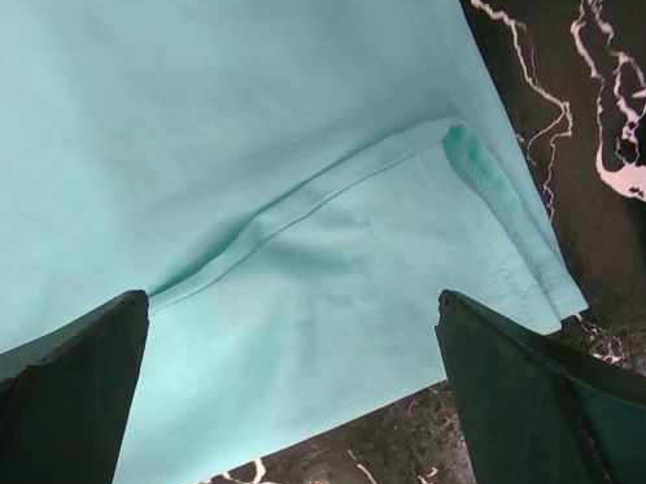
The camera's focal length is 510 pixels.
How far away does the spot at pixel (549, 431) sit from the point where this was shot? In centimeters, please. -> Maybe 8.7 centimeters.
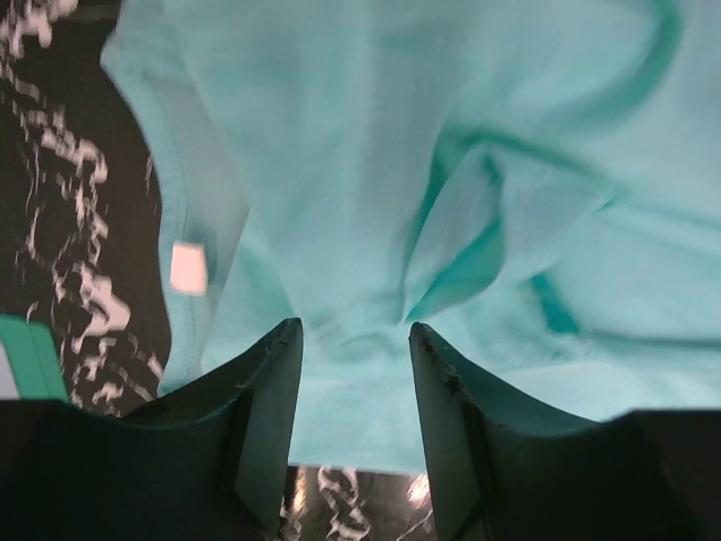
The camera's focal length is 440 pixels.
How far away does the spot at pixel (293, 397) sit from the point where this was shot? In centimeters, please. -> Maybe 13.3 centimeters.
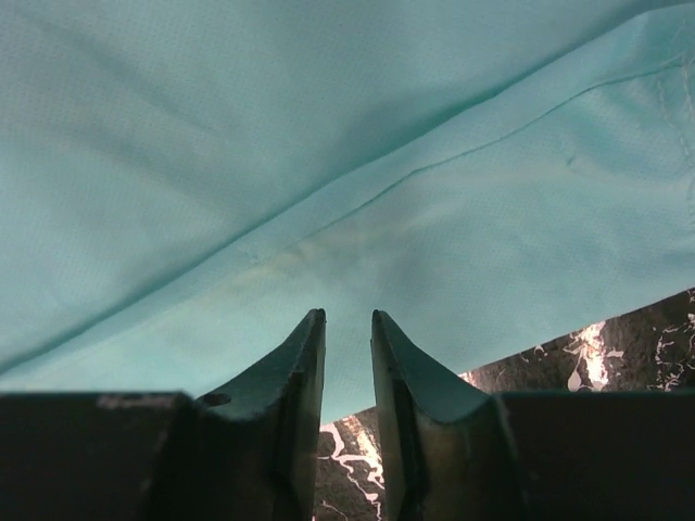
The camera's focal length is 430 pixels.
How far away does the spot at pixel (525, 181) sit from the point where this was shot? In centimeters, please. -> Maybe 14.7 centimeters.
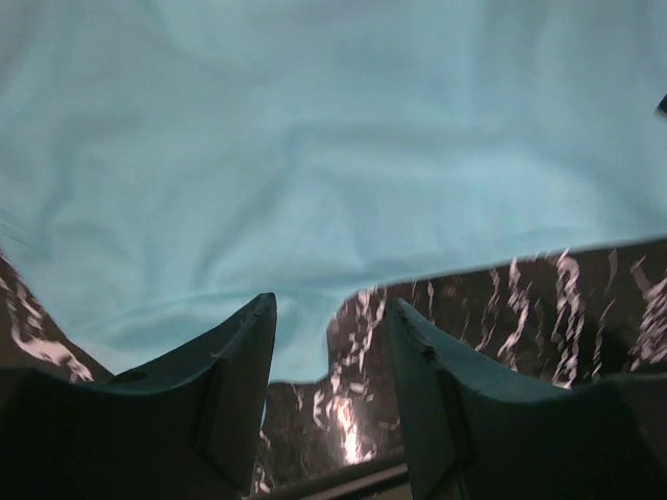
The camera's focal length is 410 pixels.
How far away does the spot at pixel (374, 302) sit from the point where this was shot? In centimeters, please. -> Maybe 31.1 centimeters.
